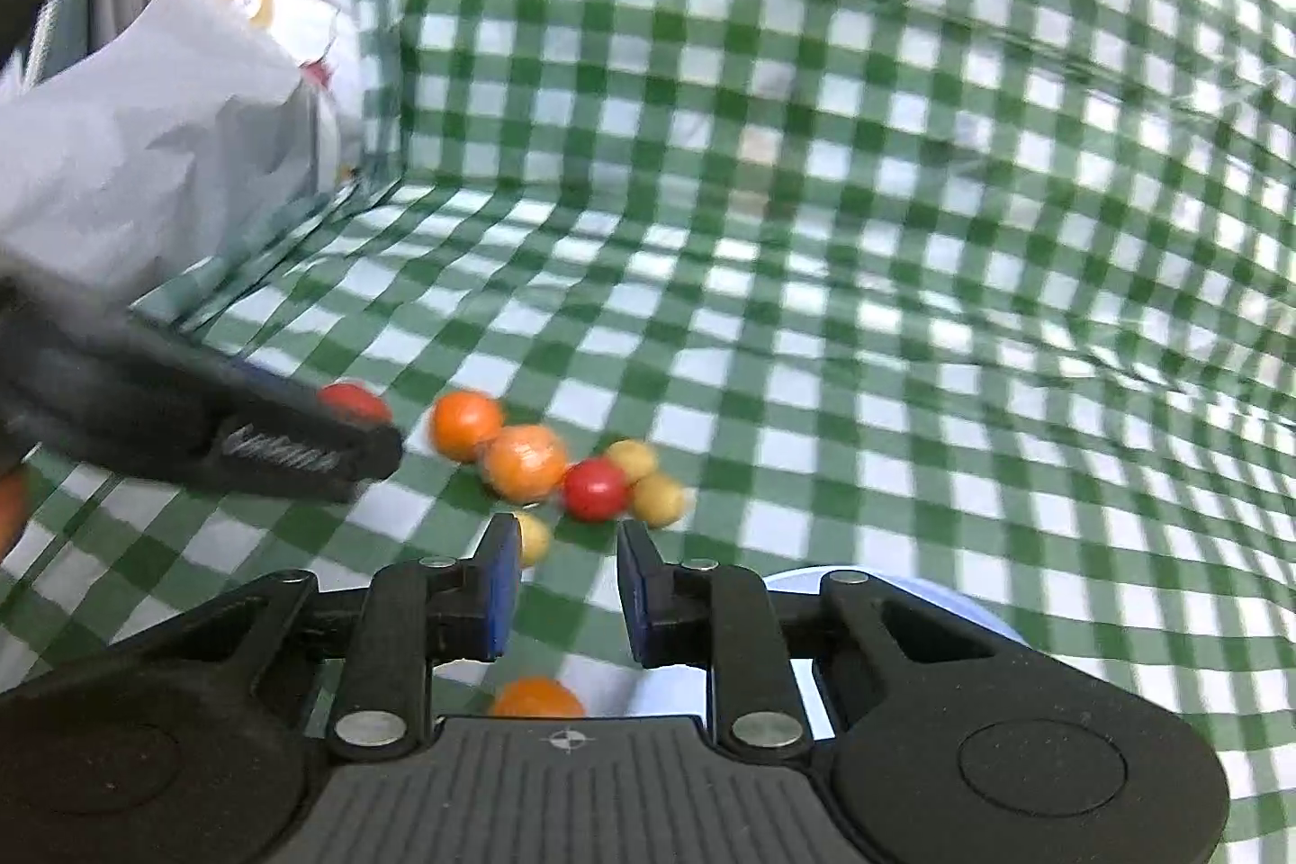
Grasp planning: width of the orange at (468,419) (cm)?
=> 3.7 cm
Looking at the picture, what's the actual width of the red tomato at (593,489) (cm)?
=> 3.2 cm
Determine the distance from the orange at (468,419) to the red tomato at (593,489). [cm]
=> 7.2 cm
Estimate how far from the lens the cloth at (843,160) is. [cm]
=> 51.9 cm
